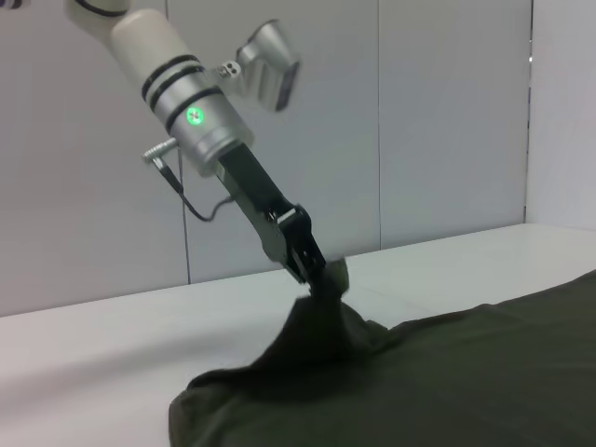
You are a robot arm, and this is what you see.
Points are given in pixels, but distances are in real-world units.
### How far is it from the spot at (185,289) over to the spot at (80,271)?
About 152mm

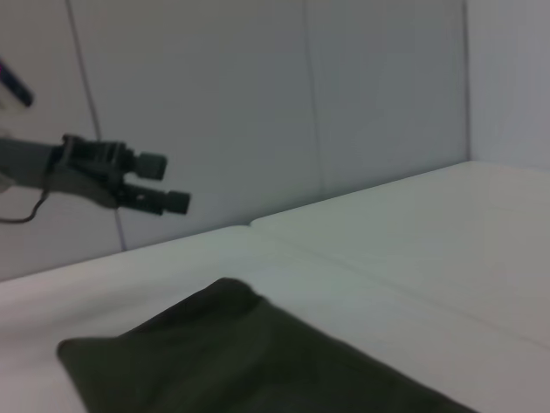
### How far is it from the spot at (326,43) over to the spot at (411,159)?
About 321mm

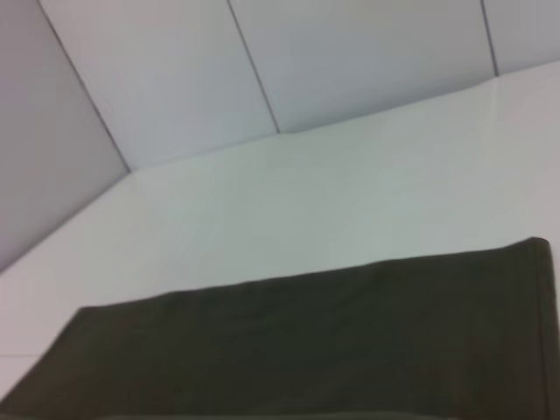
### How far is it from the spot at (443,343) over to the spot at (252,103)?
About 723mm

